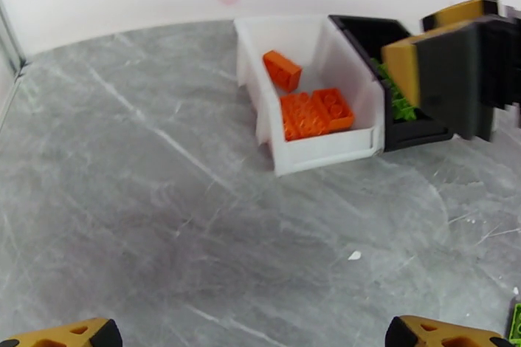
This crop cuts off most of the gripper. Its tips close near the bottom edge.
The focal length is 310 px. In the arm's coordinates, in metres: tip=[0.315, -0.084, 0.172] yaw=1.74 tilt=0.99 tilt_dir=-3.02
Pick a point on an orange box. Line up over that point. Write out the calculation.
Orange box: at (285, 73)
Where the gripper would land: (243, 342)
Offset right in the image: about 0.044 m
Offset up in the image: about 0.282 m
Image right, in the arm's axes = (cos(yaw), sin(yaw)) = (cos(1.74), sin(1.74)) = (-0.168, 0.986)
Image up, in the arm's axes = (-sin(yaw), cos(yaw)) = (-0.986, -0.168)
Move = offset right * image right + offset up * image up = 0.044 * (-0.168, 0.986) + 0.282 * (-0.986, -0.168) = (-0.285, -0.004) m
Goal = tip + move = (0.315, -0.084) + (-0.285, -0.004) = (0.030, -0.088) m
Distance to move = sqrt((-0.285)^2 + (-0.004)^2) = 0.285 m
Lined up to begin with (within 0.02 m)? 0.285 >= 0.02, so no
